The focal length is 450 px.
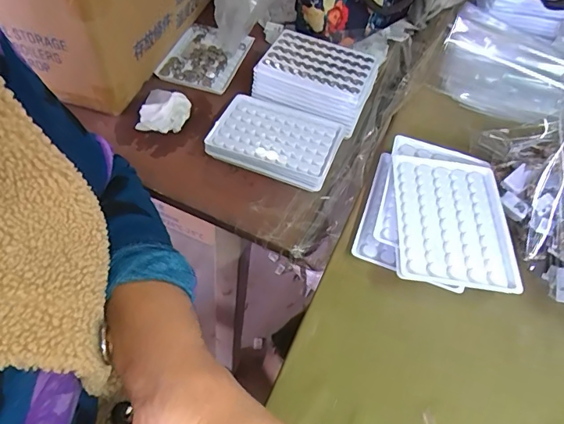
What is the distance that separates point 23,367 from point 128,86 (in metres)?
0.358

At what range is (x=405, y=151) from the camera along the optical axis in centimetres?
42.5

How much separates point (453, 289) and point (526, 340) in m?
0.065

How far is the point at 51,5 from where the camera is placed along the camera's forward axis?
1.336ft

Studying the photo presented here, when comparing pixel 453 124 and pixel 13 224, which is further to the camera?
pixel 453 124

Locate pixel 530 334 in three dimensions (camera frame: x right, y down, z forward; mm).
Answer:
(193, 95, 347)

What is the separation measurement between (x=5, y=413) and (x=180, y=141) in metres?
0.321

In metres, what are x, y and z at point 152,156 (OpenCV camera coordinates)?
(-0.137, -0.059, 0.474)

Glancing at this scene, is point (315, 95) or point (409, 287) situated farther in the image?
point (315, 95)

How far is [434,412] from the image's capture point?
304 mm

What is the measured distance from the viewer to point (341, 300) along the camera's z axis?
0.347 metres

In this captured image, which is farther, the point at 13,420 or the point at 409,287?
the point at 409,287

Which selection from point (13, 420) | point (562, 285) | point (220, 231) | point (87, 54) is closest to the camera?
point (13, 420)

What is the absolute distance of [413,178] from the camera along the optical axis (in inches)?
15.76

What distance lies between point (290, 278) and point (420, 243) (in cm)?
86.3

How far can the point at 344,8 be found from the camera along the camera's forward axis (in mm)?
567

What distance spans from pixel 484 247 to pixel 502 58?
29.7cm

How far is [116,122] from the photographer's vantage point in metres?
0.498

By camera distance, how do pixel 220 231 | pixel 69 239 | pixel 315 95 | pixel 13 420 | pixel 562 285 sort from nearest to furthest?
pixel 13 420 → pixel 69 239 → pixel 562 285 → pixel 315 95 → pixel 220 231

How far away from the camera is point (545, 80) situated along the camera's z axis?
1.767 ft

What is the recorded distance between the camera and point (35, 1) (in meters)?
0.409

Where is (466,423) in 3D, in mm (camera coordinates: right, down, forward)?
(125, 143, 301)

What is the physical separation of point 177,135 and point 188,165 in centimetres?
4.5
